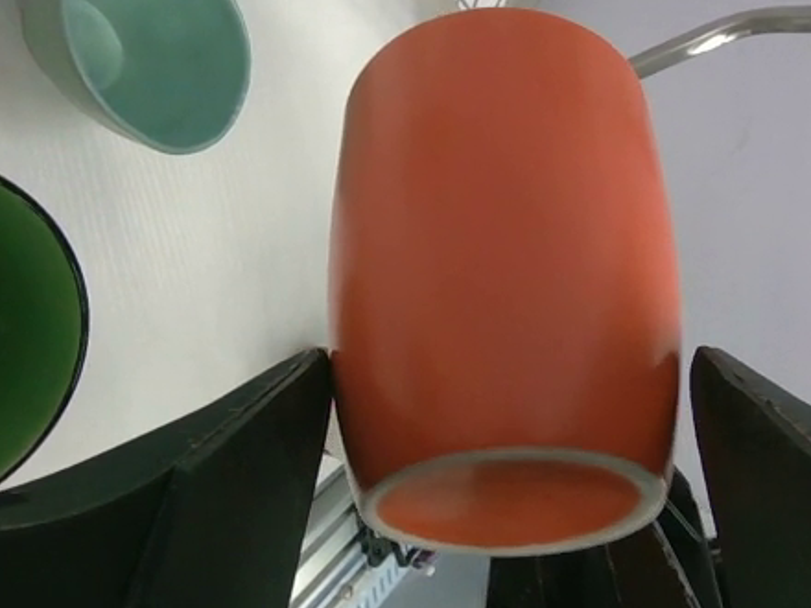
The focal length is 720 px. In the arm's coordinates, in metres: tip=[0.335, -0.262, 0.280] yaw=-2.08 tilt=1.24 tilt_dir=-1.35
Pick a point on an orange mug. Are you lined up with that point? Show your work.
Orange mug: pixel (507, 338)
Where the gripper would land if lowered vertically: (508, 366)
Gap right in the image ≈ -0.023 m
Gap up in the image ≈ 0.014 m
Image right, in the arm's axes = (cos(yaw), sin(yaw)) = (cos(-2.08), sin(-2.08)) = (-0.487, -0.873)
Image up, in the arm's axes = (-sin(yaw), cos(yaw)) = (0.873, -0.487)
Move = gap right × image right + gap up × image up = -0.023 × (-0.487, -0.873) + 0.014 × (0.873, -0.487) = (0.023, 0.013) m
New position = tip + move = (0.335, -0.262) + (0.023, 0.013) = (0.358, -0.249) m
Length of the move = √(0.023² + 0.013²) = 0.026 m
Lined up (within 0.02 m)? 0.026 ≥ 0.02, so no
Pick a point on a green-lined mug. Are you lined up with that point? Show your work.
Green-lined mug: pixel (131, 15)
Where the gripper would land if lowered vertically: (508, 366)
Gap right in the image ≈ 0.108 m (as if seen from straight overhead; perspective puts the point's pixel left of the landing spot)
Gap up in the image ≈ 0.103 m
Image right, in the arm's axes = (cos(yaw), sin(yaw)) = (cos(-2.08), sin(-2.08)) = (-0.487, -0.873)
Image up, in the arm's axes = (-sin(yaw), cos(yaw)) = (0.873, -0.487)
Move = gap right × image right + gap up × image up = 0.108 × (-0.487, -0.873) + 0.103 × (0.873, -0.487) = (0.037, -0.144) m
New position = tip + move = (0.335, -0.262) + (0.037, -0.144) = (0.372, -0.406) m
Length of the move = √(0.037² + (-0.144)²) = 0.149 m
Lined up (within 0.02 m)? 0.149 ≥ 0.02, so no
